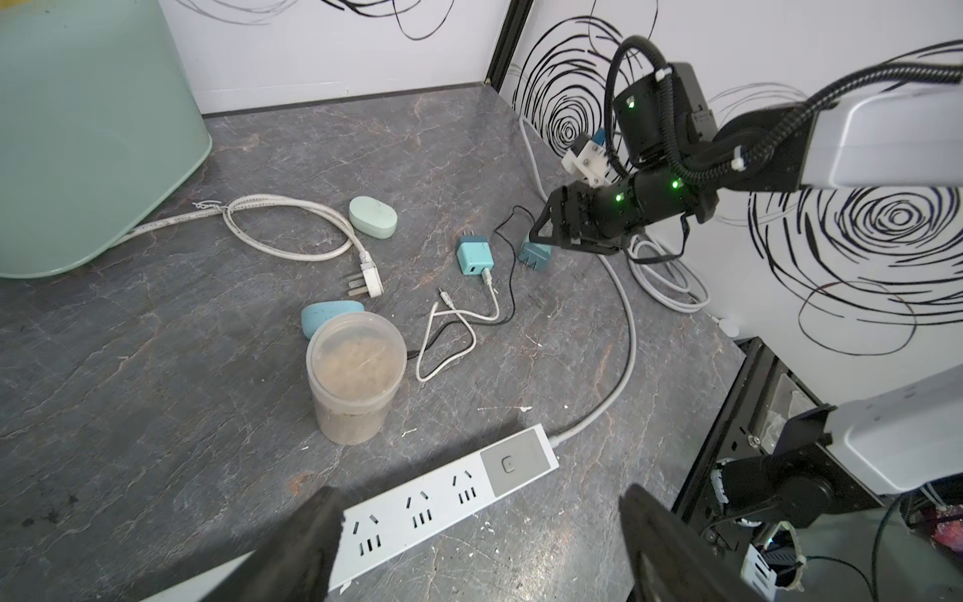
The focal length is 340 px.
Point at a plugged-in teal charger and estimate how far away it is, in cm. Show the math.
Pixel: (473, 252)
Endpoints: (469, 235), (479, 274)
Size in pixels = sqrt((479 - 469)^2 + (274 - 235)^2) = 40 px
True size: about 5.2 cm
Distance from the camera = focal length * true size / size in pixels = 340 * 5.2 / 40 = 44.2 cm
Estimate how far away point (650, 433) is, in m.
0.431
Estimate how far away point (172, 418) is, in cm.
27.7
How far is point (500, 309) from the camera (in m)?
0.446
